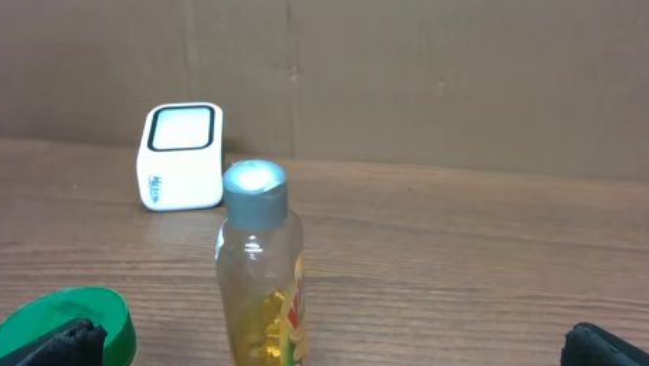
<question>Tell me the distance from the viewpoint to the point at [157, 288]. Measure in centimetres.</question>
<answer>The camera is 40.1 centimetres from the point at [157, 288].</answer>
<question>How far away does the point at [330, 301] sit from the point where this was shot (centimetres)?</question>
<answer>About 38.3 centimetres from the camera.</answer>
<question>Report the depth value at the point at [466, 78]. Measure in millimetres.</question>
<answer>565 millimetres or so.</answer>
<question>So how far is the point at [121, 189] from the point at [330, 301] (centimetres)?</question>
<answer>I'd say 33.2 centimetres.</answer>
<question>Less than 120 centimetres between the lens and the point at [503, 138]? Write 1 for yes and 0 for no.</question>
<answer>1</answer>
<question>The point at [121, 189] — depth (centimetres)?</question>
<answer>57.5 centimetres or so.</answer>
